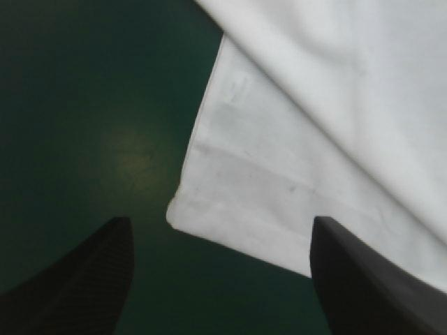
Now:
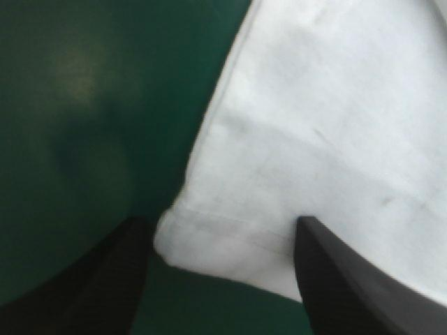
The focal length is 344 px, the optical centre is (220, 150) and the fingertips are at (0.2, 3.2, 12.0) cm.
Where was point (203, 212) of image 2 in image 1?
[190, 196]
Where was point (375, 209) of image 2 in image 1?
[286, 194]
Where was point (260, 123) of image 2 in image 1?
[215, 148]
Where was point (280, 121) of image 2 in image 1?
[225, 147]
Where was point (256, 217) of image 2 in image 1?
[219, 200]
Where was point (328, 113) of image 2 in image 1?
[249, 142]
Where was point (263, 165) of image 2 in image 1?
[220, 170]
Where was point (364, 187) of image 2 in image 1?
[277, 181]
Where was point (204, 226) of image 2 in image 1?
[191, 205]
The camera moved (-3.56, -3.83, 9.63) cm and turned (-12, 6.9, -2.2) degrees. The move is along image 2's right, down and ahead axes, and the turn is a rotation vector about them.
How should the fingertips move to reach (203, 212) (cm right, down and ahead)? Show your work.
In image 1: (190, 196)
Lens distortion: small
Corrected for the turn = (190, 196) rotated by (12, -6.9, 2.2) degrees = (147, 122)
Shift in y = 122 - 212 = -90 px
Pixels from centre = 122 - 150 = -28 px
Depth = (focal length * move down - pixels from centre * move ahead) / shift = (344 * (-3.83) - (-28) * 9.63) / (-90) = (-1317.52 - (-269.64)) / (-90) = -1047.88 / (-90) = 11.6 cm
Right of the camera = (x - centre x) * depth / focal length = (203 - 220) * 11.6 / 344 = -0.6 cm
Down from the camera = (y - centre y) * depth / focal length = (212 - 150) * 11.6 / 344 = 2.1 cm
Offset = (right, down, depth) - fingertips = (-0.6, 2.1, 11.6) - (0.2, 3.2, 12.0) = (-0.8, -1.1, -0.4) cm
Between the fingers? maybe
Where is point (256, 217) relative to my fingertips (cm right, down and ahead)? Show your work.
In image 1: (219, 200)
Lens distortion: small
Corrected for the turn = (219, 200) rotated by (12, -6.9, 2.2) degrees = (177, 127)
Shift in y = 127 - 217 = -90 px
Pixels from centre = 127 - 150 = -23 px
Depth = (focal length * move down - pixels from centre * move ahead) / shift = (344 * (-3.83) - (-23) * 9.63) / (-90) = (-1317.52 - (-221.49)) / (-90) = -1096.03 / (-90) = 12.2 cm
Right of the camera = (x - centre x) * depth / focal length = (256 - 220) * 12.2 / 344 = 1.3 cm
Down from the camera = (y - centre y) * depth / focal length = (217 - 150) * 12.2 / 344 = 2.4 cm
Offset = (right, down, depth) - fingertips = (1.3, 2.4, 12.2) - (0.2, 3.2, 12.0) = (1.1, -0.8, 0.2) cm
Between the fingers? yes
